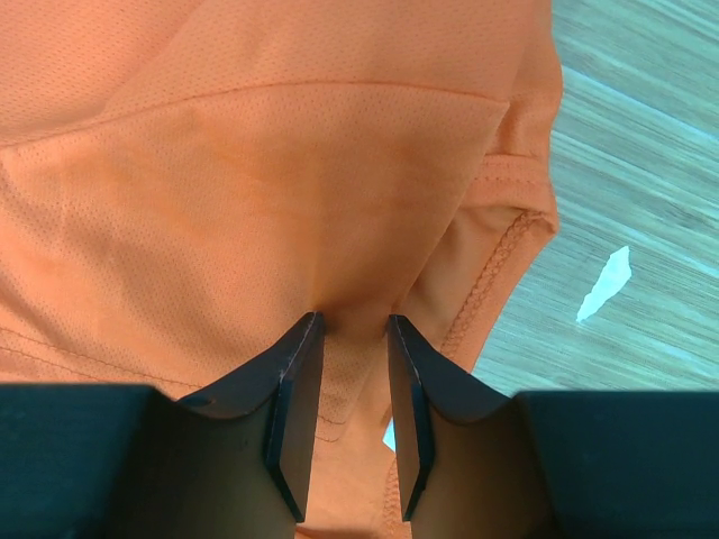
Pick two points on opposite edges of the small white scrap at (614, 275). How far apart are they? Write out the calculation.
Physical size: about 2.5 cm
Endpoints: (591, 315), (628, 252)
Apparent size = sqrt((628 - 591)^2 + (315 - 252)^2) = 73 px
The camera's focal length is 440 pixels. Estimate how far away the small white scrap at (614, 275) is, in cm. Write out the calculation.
Distance = focal length * physical size / apparent size = 440 * 2.5 / 73 = 15.1 cm
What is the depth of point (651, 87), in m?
0.132
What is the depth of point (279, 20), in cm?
11.2
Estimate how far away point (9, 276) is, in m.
0.139
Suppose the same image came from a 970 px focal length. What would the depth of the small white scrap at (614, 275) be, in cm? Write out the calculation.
Distance = focal length * physical size / apparent size = 970 * 2.5 / 73 = 33.2 cm
